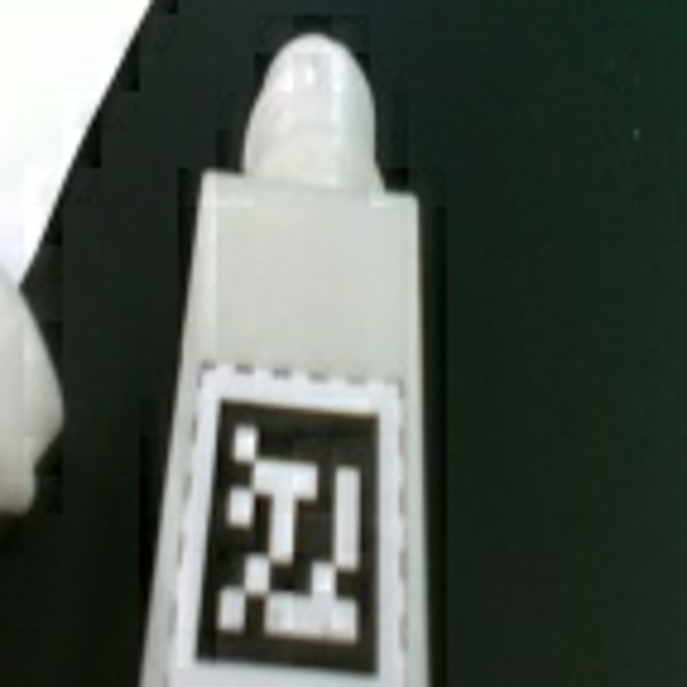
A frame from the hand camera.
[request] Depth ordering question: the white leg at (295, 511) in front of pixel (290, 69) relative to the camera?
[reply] yes
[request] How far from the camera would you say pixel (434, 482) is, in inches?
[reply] About 5.0 in from the camera.
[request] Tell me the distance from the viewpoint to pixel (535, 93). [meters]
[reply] 0.164 m.
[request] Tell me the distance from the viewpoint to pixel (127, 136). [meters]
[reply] Around 0.151 m.
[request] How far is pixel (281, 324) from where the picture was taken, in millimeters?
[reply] Approximately 98 mm.
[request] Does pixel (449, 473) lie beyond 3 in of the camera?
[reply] yes
